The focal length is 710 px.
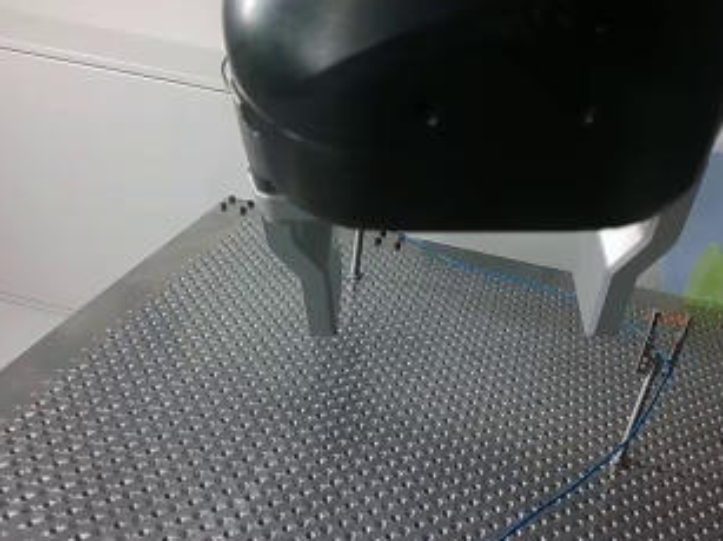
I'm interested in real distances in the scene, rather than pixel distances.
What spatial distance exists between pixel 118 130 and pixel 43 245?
0.44 metres

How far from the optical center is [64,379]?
0.70m

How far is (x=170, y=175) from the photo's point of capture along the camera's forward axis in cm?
171.2

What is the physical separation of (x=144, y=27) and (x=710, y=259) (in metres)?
1.45

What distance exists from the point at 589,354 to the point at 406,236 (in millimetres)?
348

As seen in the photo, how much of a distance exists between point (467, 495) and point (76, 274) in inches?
62.49

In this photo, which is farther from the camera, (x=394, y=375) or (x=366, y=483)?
(x=394, y=375)

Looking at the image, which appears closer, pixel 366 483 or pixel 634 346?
pixel 366 483

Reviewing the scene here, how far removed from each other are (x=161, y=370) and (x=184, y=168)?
104.0 centimetres

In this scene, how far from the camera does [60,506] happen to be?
565 mm

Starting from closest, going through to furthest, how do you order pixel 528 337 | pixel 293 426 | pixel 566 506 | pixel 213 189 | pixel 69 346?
pixel 566 506 < pixel 293 426 < pixel 69 346 < pixel 528 337 < pixel 213 189

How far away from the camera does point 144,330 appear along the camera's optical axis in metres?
0.79

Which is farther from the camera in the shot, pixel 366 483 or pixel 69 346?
pixel 69 346

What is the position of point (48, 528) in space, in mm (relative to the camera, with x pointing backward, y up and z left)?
(-546, -193, 233)

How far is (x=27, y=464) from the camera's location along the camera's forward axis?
0.60 m

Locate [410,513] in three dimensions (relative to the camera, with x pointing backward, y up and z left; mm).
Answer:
(-590, -203, -41)

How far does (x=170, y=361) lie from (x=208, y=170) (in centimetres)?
99.7

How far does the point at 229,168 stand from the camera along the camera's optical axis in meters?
1.65

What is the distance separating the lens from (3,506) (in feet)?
1.83

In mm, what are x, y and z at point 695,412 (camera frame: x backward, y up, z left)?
(-754, -155, -363)

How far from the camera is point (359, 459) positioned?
641 millimetres

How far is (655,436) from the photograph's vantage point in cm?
71.2

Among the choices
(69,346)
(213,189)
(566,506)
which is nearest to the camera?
(566,506)
